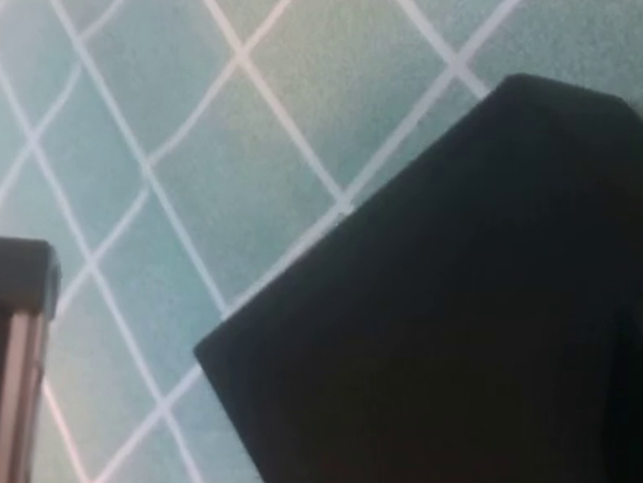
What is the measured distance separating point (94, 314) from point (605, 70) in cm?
15.3

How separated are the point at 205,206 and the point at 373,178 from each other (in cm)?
5.2

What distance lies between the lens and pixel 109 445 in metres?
0.26

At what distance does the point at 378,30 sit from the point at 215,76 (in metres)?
0.05

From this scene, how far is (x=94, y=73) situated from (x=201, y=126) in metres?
0.05

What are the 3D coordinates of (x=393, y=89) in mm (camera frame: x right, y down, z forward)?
(15, -31, 206)

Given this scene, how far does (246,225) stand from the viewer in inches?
9.20

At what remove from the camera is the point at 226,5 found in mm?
239

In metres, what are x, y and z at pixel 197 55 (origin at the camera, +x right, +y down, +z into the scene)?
(-0.031, -0.046, 0.246)

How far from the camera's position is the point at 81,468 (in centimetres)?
27.0

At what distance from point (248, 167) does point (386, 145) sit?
0.134ft

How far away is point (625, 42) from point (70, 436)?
0.18 m

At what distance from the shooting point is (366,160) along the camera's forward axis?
210 millimetres

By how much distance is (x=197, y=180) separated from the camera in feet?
0.80

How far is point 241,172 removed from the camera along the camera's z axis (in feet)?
0.77

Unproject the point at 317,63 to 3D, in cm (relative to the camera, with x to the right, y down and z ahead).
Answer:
(-0.1, -3.9, 22.0)

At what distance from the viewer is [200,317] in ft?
0.80

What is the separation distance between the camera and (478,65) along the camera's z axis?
0.632 feet
